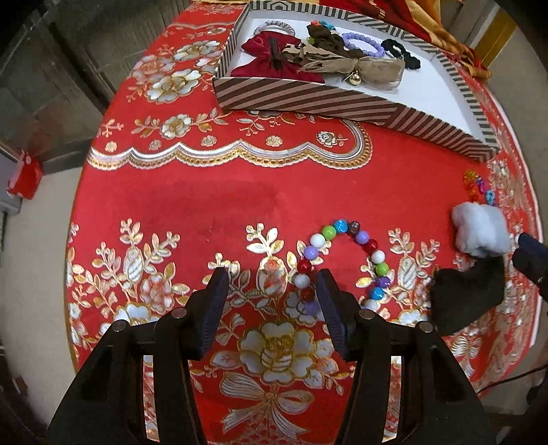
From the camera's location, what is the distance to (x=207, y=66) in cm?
17.9

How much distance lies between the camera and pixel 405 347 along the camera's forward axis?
0.199ft

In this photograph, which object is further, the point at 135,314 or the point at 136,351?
the point at 135,314

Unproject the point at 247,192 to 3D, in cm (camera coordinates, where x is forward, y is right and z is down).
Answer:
(14.6, -1.7, -2.2)

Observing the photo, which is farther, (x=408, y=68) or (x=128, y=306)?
(x=408, y=68)

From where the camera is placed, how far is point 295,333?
12.6cm

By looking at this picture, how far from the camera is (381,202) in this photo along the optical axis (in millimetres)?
147

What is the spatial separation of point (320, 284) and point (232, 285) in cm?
5.8

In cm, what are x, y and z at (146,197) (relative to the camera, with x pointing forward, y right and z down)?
(14.4, -9.8, -2.1)

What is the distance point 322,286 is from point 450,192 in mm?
172

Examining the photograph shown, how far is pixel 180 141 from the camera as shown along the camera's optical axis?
155 millimetres

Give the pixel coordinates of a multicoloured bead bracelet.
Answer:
(346, 259)

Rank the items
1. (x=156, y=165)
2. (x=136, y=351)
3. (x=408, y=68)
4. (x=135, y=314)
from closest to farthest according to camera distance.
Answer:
(x=136, y=351) < (x=135, y=314) < (x=156, y=165) < (x=408, y=68)

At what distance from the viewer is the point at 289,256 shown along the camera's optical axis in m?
0.137

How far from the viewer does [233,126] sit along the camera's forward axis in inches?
6.26

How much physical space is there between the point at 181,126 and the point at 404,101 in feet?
0.775

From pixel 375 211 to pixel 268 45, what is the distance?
195mm

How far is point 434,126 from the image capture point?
136 mm
